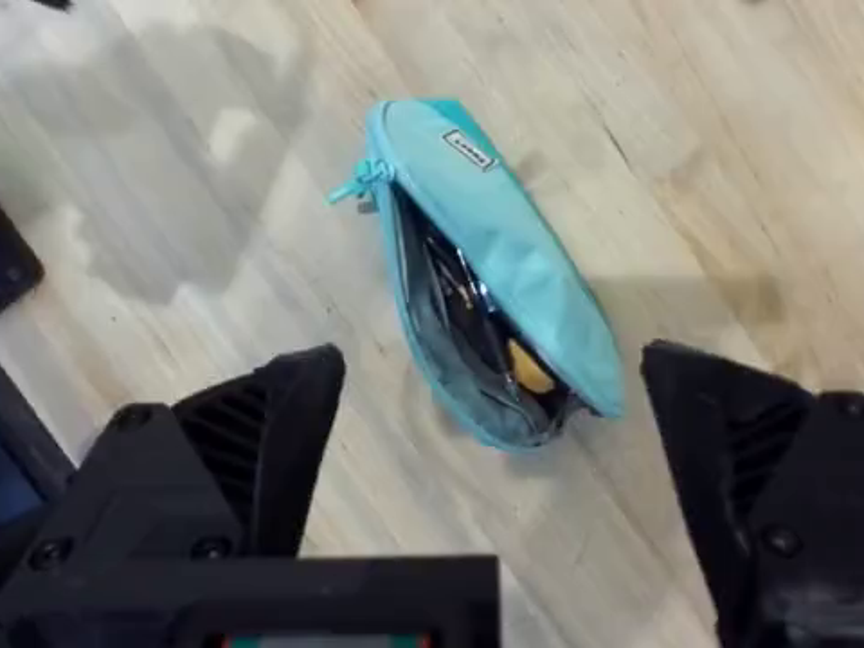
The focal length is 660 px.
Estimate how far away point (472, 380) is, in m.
0.386
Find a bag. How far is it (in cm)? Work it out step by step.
Pixel: (524, 296)
Edges: (381, 101), (560, 432)
Size in the image = √((560 − 381)² + (432 − 101)²) = 376 px
Actual size ≈ 23.0 cm
Distance = focal length × actual size / size in the image = 660 × 23.0 / 376 = 40.4 cm
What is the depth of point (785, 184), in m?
0.430
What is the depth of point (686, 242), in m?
0.438
